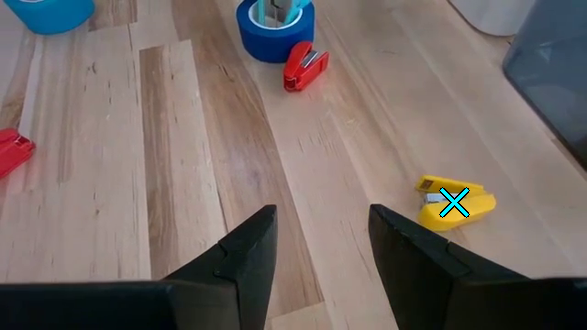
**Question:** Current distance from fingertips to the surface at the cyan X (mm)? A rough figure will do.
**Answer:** 89

